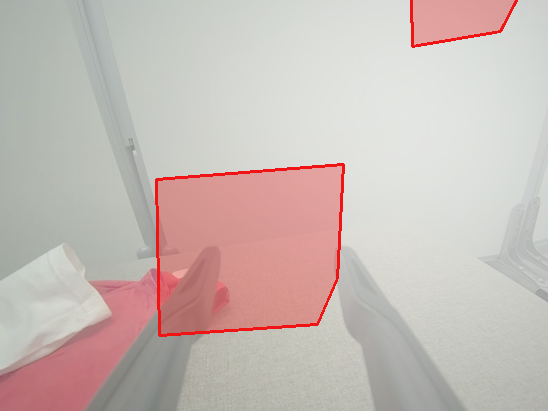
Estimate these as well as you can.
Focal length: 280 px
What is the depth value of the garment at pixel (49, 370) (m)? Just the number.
0.196

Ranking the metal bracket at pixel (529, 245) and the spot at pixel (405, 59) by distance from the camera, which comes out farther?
metal bracket at pixel (529, 245)

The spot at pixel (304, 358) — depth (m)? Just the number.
0.206

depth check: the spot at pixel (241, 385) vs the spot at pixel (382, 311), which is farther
spot at pixel (241, 385)

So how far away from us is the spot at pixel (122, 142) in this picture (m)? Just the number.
0.615

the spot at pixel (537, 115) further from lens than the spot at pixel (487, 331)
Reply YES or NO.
YES

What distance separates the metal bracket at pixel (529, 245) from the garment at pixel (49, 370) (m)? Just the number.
1.116

